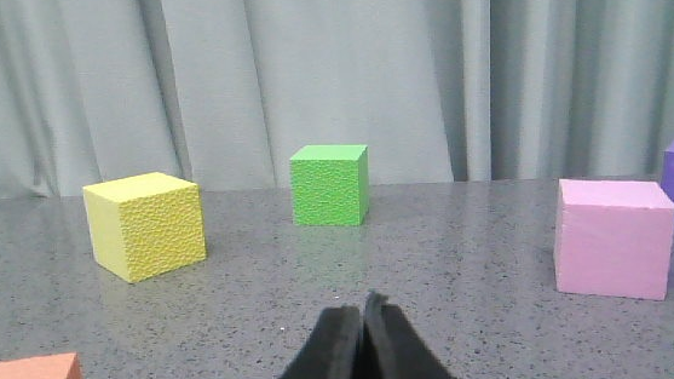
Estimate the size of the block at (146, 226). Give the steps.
Actual size ≈ 8.5 cm
Opposite edges: (90, 236), (202, 217)
Size in pixels = √((202 − 90)² + (236 − 217)²) = 114 px
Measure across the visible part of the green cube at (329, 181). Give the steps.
Actual size ≈ 7.2 cm
Opposite edges: (329, 145), (329, 224)
Size in pixels = 224 − 145 = 79 px
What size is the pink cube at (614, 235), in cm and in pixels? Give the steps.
Actual size ≈ 7.7 cm
Opposite edges: (610, 295), (618, 181)
Size in pixels = √((618 − 610)² + (295 − 181)²) = 114 px
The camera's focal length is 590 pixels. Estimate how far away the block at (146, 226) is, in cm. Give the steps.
Depth = focal length × actual size / size in pixels = 590 × 8.5 / 114 = 44.0 cm
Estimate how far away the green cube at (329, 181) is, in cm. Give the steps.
Depth = focal length × actual size / size in pixels = 590 × 7.2 / 79 = 53.8 cm
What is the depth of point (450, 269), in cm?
42.3
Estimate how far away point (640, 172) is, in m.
0.677
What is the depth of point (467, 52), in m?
0.626
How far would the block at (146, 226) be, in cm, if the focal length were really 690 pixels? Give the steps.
Depth = focal length × actual size / size in pixels = 690 × 8.5 / 114 = 51.4 cm
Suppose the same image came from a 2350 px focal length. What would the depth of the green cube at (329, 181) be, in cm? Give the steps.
Depth = focal length × actual size / size in pixels = 2350 × 7.2 / 79 = 214.2 cm
